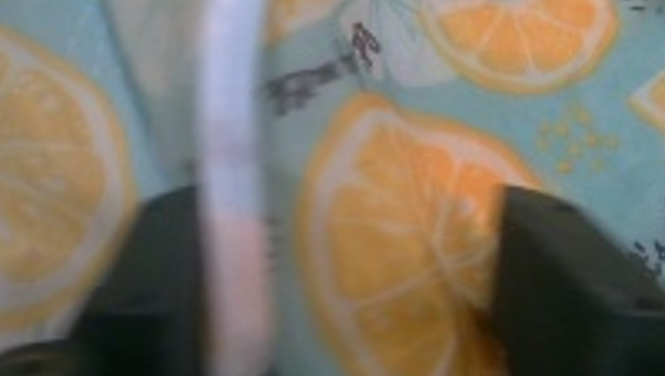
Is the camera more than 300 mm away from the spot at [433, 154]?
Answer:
nope
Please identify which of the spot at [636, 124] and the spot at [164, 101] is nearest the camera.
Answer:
spot at [164, 101]
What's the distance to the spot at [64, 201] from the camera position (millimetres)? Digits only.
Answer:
92
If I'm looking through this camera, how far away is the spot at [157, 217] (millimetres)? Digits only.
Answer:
86
